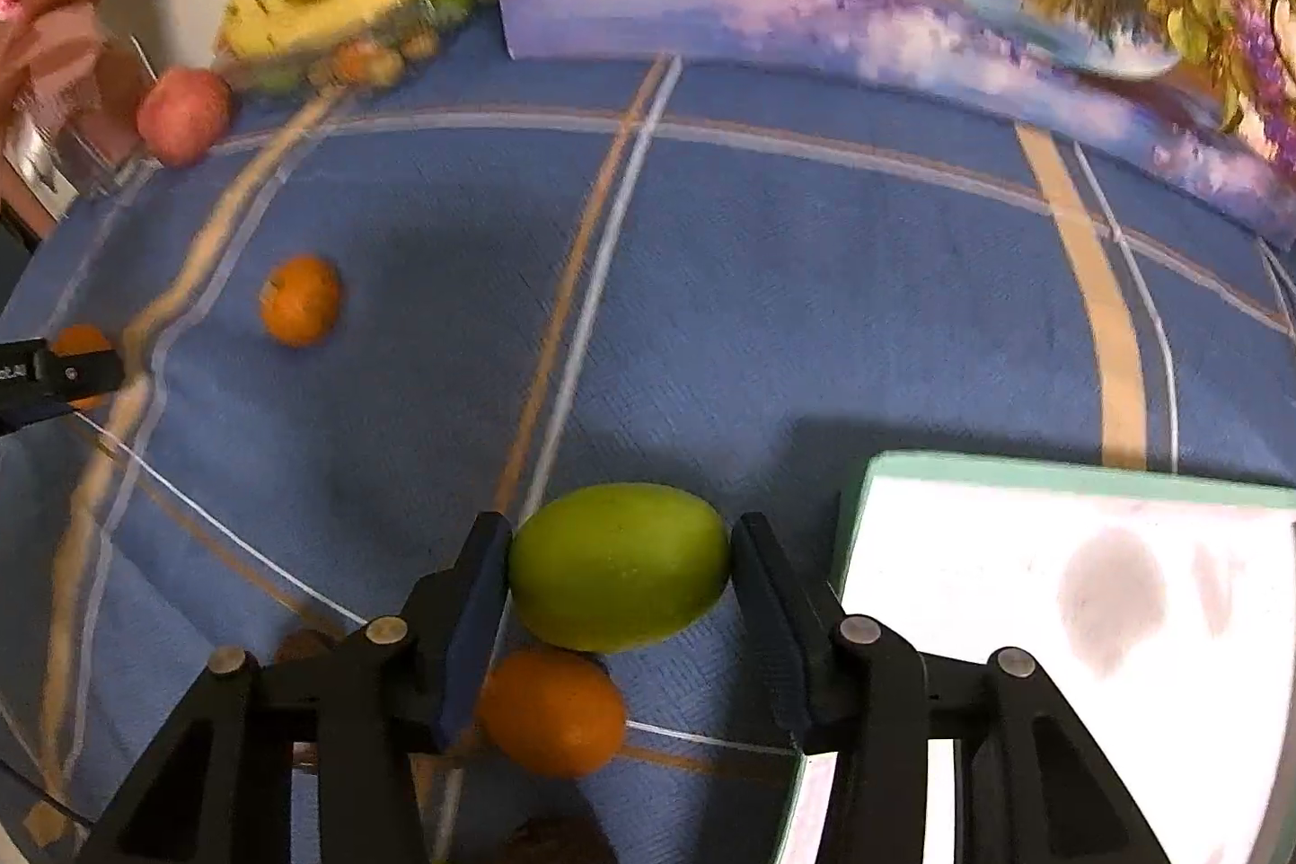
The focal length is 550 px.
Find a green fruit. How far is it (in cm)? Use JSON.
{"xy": [611, 568], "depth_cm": 9.9}
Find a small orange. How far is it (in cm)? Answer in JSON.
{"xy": [302, 292], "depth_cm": 18.2}
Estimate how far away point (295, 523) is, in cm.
16.4
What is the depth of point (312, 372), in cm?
19.1
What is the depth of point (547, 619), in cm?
10.2
